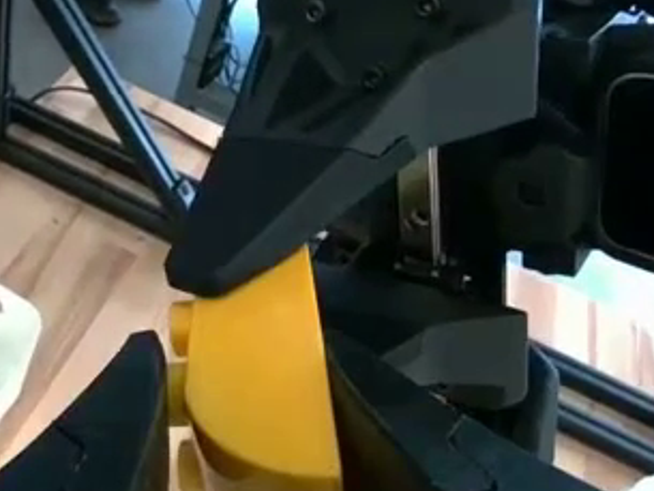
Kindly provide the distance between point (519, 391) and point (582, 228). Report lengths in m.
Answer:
0.041
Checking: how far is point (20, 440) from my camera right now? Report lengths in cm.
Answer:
46.7
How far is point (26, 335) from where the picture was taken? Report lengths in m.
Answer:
0.449
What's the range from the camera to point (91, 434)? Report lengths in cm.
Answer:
6.9
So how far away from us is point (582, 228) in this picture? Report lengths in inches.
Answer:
7.0
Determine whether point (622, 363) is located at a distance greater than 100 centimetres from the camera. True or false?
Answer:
False
